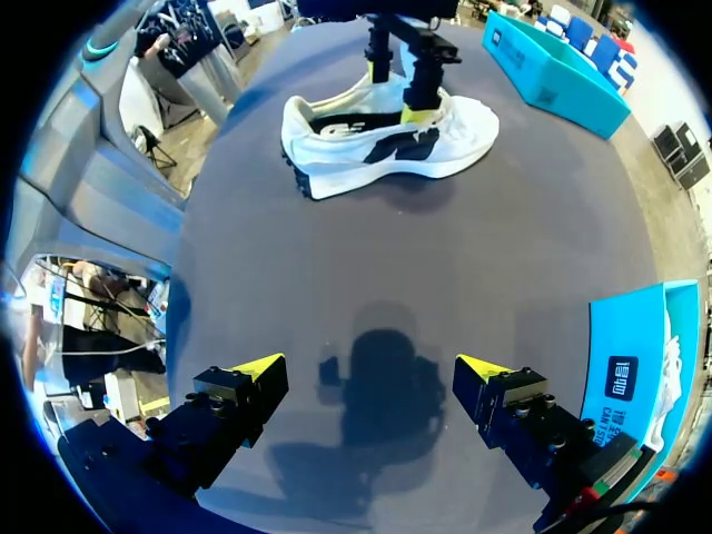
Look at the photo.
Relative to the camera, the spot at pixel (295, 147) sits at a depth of 20.4cm.
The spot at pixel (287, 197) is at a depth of 28.7cm.
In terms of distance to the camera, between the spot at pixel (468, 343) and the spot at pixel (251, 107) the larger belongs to the spot at pixel (251, 107).
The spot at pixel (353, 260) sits 26.2cm from the camera.
